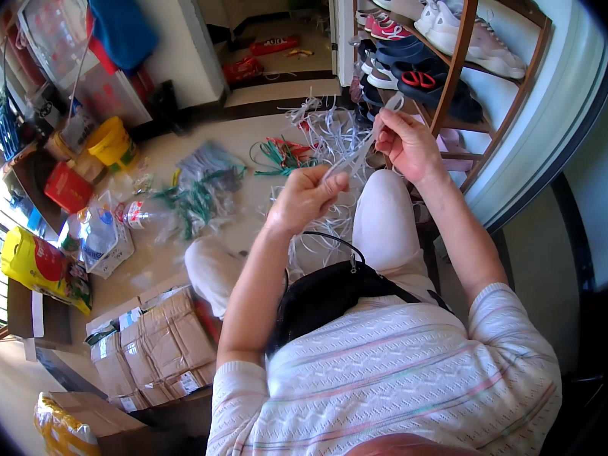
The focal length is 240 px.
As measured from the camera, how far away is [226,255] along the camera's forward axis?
53.4 centimetres

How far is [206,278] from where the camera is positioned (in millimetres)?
465

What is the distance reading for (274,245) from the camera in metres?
0.294

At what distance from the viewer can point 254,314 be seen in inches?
11.85

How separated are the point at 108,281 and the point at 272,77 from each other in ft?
5.828

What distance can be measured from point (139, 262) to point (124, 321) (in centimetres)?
41.3

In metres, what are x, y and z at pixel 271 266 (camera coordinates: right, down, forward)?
(-0.042, 0.050, 0.302)

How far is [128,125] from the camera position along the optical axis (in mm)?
1135

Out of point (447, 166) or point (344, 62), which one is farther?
point (344, 62)

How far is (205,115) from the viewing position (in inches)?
53.20

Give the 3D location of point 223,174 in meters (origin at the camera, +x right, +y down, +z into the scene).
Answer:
(-0.416, -0.275, 1.144)

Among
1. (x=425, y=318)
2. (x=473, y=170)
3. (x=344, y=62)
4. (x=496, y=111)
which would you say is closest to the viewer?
(x=425, y=318)

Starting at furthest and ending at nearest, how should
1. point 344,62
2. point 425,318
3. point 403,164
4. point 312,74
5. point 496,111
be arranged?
point 312,74 → point 344,62 → point 496,111 → point 403,164 → point 425,318

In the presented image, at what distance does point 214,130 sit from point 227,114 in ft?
0.443

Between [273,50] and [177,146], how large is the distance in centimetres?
121.6

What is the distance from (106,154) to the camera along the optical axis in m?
1.005

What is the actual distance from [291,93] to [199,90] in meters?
0.597

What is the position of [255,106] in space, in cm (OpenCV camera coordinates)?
(-30.2, -76.4, 131.5)

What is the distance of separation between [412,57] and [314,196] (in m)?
0.612

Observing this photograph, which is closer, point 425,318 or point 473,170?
point 425,318

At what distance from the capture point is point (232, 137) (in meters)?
1.278

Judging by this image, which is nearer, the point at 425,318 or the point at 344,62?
the point at 425,318

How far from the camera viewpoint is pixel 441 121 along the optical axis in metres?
0.399
